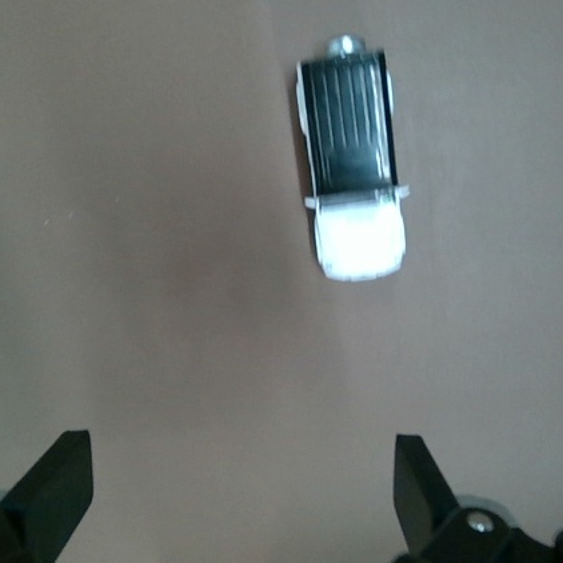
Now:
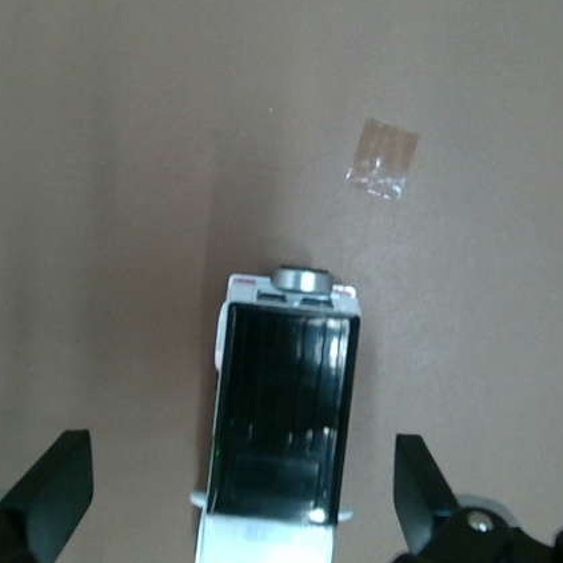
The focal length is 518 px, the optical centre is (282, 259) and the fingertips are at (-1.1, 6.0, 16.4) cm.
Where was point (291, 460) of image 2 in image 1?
[360, 151]
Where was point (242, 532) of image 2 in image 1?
[342, 214]
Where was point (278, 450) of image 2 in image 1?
[352, 150]
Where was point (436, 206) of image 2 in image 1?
out of view
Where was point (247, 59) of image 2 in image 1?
out of view
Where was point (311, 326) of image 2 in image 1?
[355, 66]
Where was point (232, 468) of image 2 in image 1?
[326, 164]
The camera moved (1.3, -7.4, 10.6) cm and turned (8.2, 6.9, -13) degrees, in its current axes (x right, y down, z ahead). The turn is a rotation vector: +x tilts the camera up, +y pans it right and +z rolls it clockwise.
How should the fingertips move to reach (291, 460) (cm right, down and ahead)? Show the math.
In image 1: (360, 151)
Lens distortion: small
Corrected for the turn = (360, 151) rotated by (-8.2, -6.9, 13) degrees = (310, 240)
Disparity in y = 240 − 460 = -220 px
Pixels from centre = 240 − 259 = -19 px
Depth = (focal length × move down − pixels from centre × move ahead) ÷ disparity = (518 × (-7.4) − (-19) × 10.6) ÷ (-220) = (-3833.2 − (-201.4)) ÷ (-220) = -3631.8 ÷ (-220) = 16.5 cm
Right of the camera = (x − centre x) × depth ÷ focal length = (291 − 282) × 16.5 ÷ 518 = 0.3 cm
Down from the camera = (y − centre y) × depth ÷ focal length = (460 − 259) × 16.5 ÷ 518 = 6.4 cm
From the fingertips = (right, down, depth) − fingertips = (0.3, 6.4, 16.5) − (-1.1, 6.0, 16.4) = (1.4, 0.4, 0.1) cm
Is that point where the fingertips would close? yes
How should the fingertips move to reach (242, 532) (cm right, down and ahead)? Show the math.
In image 1: (342, 214)
Lens distortion: small
Corrected for the turn = (342, 214) rotated by (-8.2, -6.9, 13) degrees = (280, 295)
Disparity in y = 295 − 532 = -237 px
Pixels from centre = 295 − 259 = 36 px
Depth = (focal length × move down − pixels from centre × move ahead) ÷ disparity = (518 × (-7.4) − 36 × 10.6) ÷ (-237) = (-3833.2 − 381.6) ÷ (-237) = -4214.8 ÷ (-237) = 17.8 cm
Right of the camera = (x − centre x) × depth ÷ focal length = (242 − 282) × 17.8 ÷ 518 = -1.4 cm
Down from the camera = (y − centre y) × depth ÷ focal length = (532 − 259) × 17.8 ÷ 518 = 9.4 cm
From the fingertips = (right, down, depth) − fingertips = (-1.4, 9.4, 17.8) − (-1.1, 6.0, 16.4) = (-0.3, 3.4, 1.4) cm
Is that point where the fingertips would close? no
